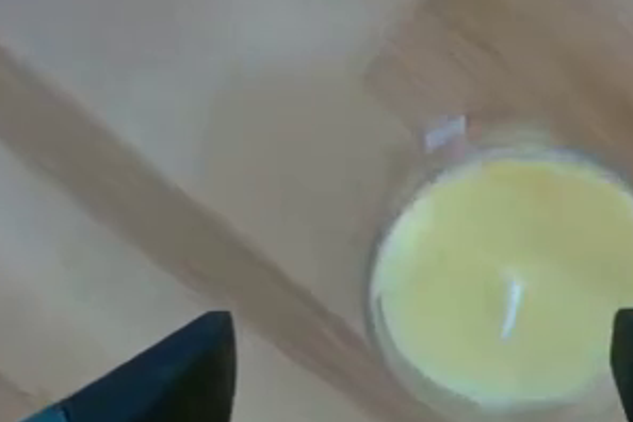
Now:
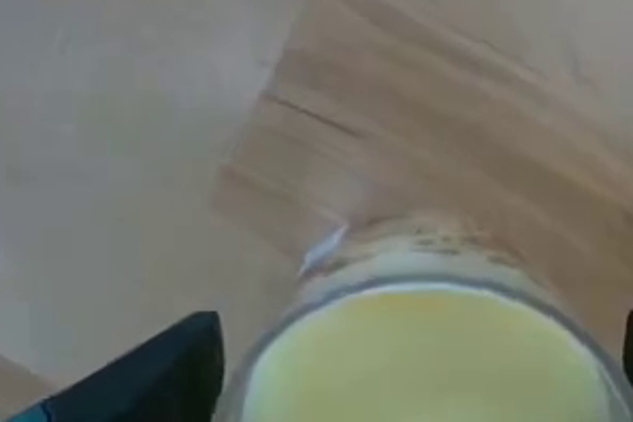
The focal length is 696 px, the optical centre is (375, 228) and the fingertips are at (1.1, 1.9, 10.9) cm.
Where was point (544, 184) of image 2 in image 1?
[625, 116]
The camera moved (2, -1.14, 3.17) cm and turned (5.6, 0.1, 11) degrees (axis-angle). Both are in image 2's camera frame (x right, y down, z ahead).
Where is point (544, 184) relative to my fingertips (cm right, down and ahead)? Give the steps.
In image 1: (625, 116)
Lens distortion: small
With the camera's turn undone = (625, 116) rotated by (-5.6, -0.1, -11) degrees = (601, 140)
Disparity in x = 601 - 544 = 57 px
Pixels from centre = 601 - 375 = 226 px
Depth = (focal length * move right - pixels from centre * move ahead) / disparity = (696 * 2 - 226 * 3.17) / 57 = (1392 - 716.42) / 57 = 675.58 / 57 = 11.9 cm
Right of the camera = (x - centre x) * depth / focal length = (544 - 375) * 11.9 / 696 = 2.9 cm
Down from the camera = (y - centre y) * depth / focal length = (184 - 228) * 11.9 / 696 = -0.8 cm
Offset = (right, down, depth) - fingertips = (2.9, -0.8, 11.9) - (1.1, 1.9, 10.9) = (1.8, -2.7, 1.0) cm
If I closed now, would that point be between the fingertips? no
